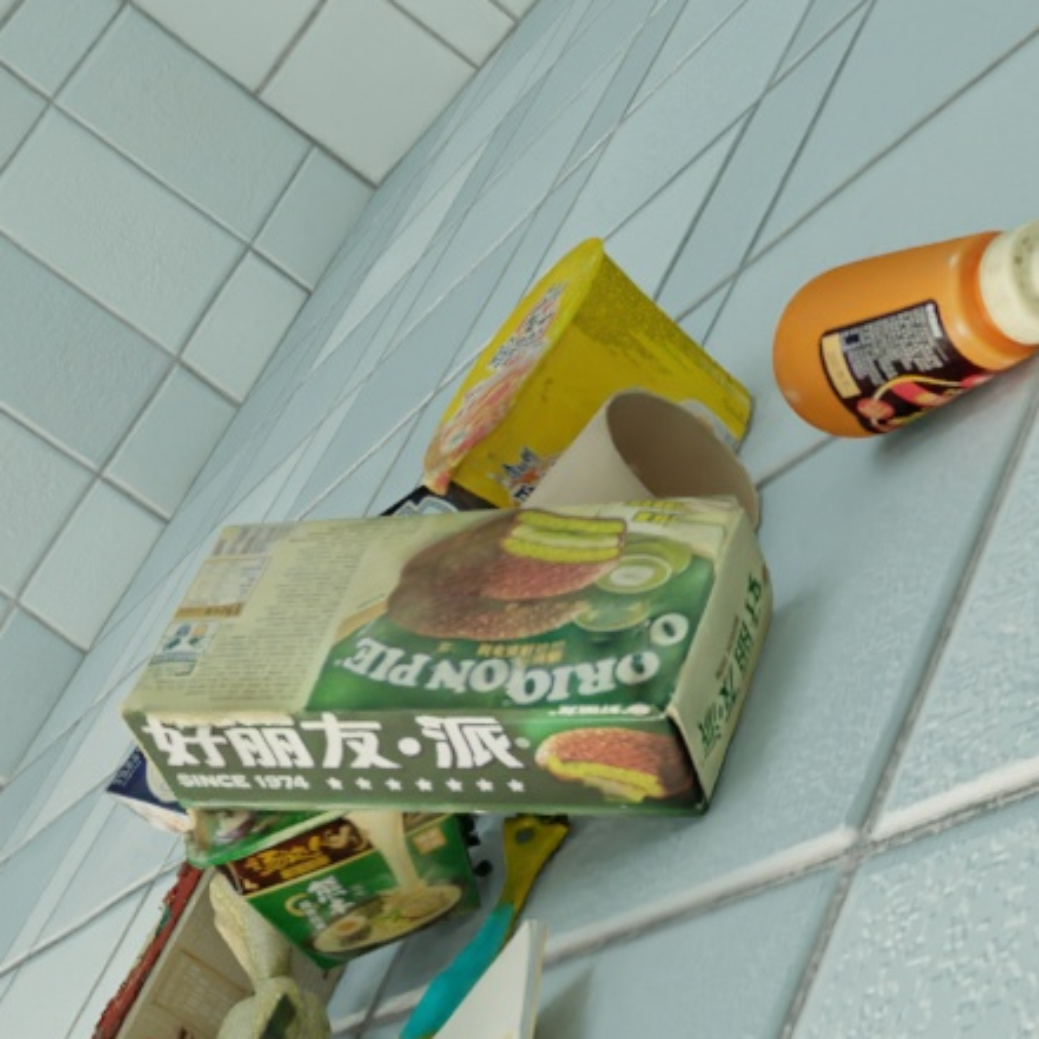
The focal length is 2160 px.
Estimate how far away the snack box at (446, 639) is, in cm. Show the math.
Edges: (137, 676), (759, 651)
Actual size: about 24.5 cm
Size in the image = sqrt((759 - 137)^2 + (676 - 651)^2) = 623 px
Distance = focal length * actual size / size in the image = 2160 * 24.5 / 623 = 84.9 cm
